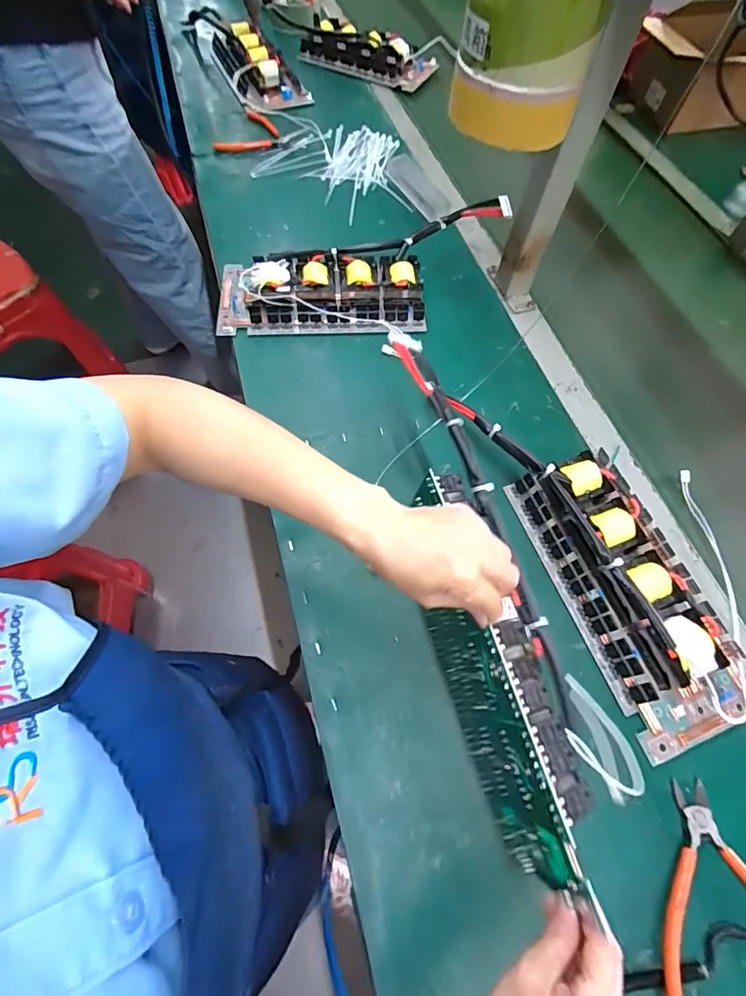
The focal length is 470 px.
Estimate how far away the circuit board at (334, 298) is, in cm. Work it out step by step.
Endpoints: (220, 293), (424, 291)
True size: about 28.8 cm
Size in the image = sqrt((424 - 220)^2 + (293 - 291)^2) = 204 px
Depth = focal length * true size / size in the image = 470 * 28.8 / 204 = 66.4 cm
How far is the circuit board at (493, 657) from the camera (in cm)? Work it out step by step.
Endpoints: (426, 474), (573, 894)
True size: about 35.6 cm
Size in the image = sqrt((573 - 426)^2 + (894 - 474)^2) = 445 px
Depth = focal length * true size / size in the image = 470 * 35.6 / 445 = 37.6 cm
